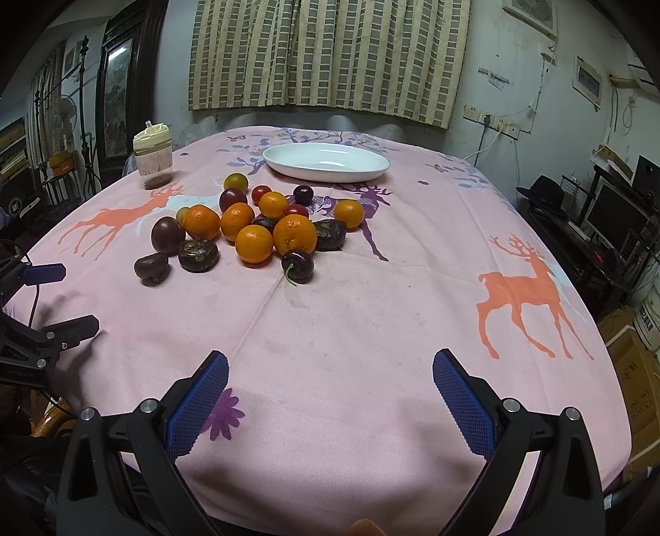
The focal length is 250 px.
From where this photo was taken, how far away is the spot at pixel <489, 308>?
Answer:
I'd say 21.9 cm.
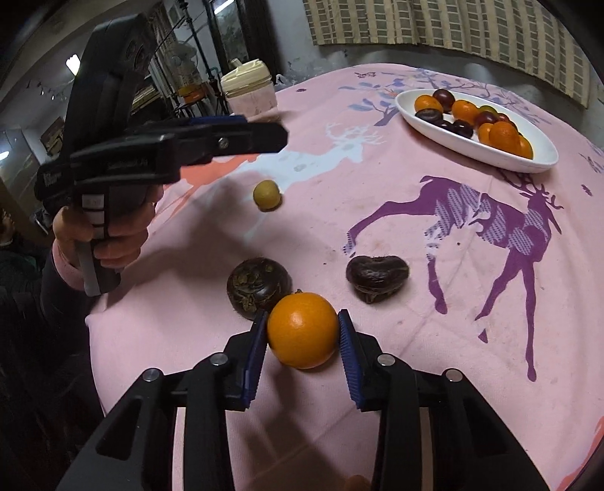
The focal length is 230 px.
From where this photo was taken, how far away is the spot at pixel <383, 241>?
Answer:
I'd say 16.2 cm.
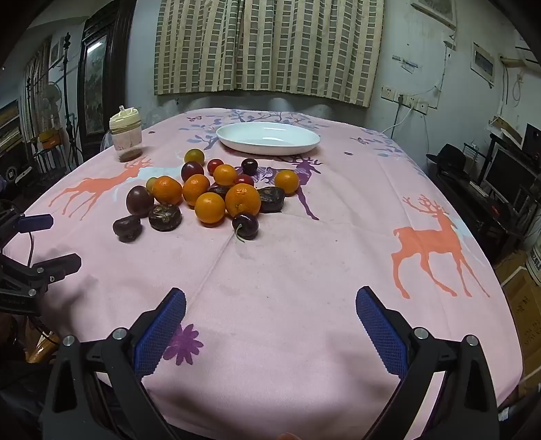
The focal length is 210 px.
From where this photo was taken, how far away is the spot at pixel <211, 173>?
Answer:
I'd say 35.1 cm.
